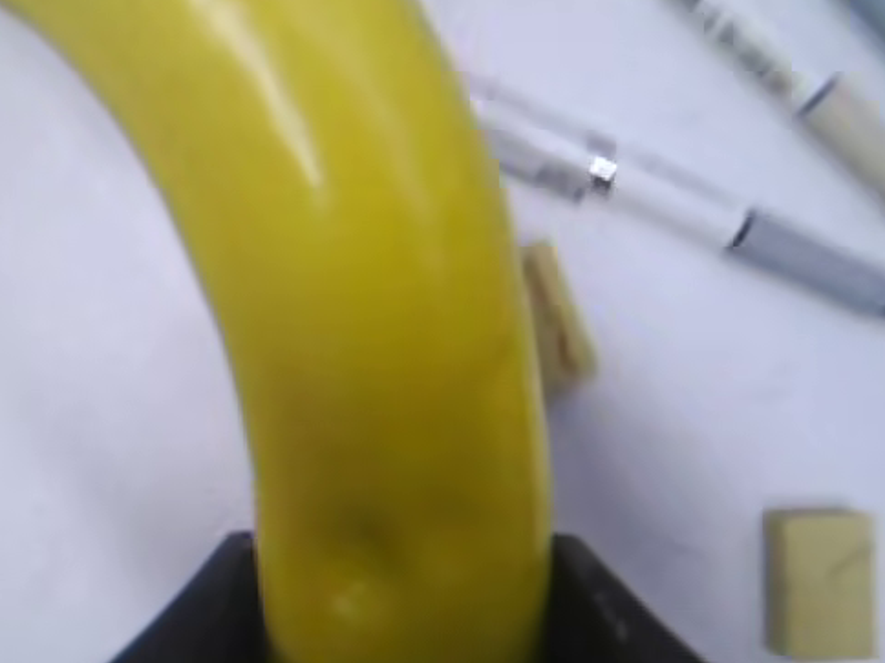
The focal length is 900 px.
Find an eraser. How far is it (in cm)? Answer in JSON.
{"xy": [823, 603], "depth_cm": 20.1}
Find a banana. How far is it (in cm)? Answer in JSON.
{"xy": [282, 90], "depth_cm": 7.8}
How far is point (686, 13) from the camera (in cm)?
20.5
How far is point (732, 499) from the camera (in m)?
0.21
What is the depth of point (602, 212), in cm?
20.5
